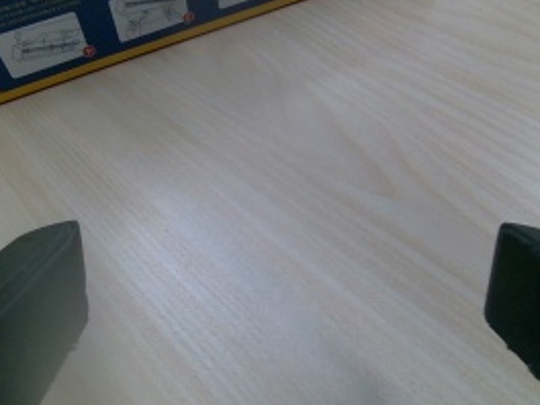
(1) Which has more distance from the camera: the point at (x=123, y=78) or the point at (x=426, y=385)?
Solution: point at (x=123, y=78)
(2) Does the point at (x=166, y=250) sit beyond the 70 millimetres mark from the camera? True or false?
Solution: true
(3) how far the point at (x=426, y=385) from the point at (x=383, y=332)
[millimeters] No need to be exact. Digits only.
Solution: 21
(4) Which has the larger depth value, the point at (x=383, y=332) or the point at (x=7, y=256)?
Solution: point at (x=383, y=332)
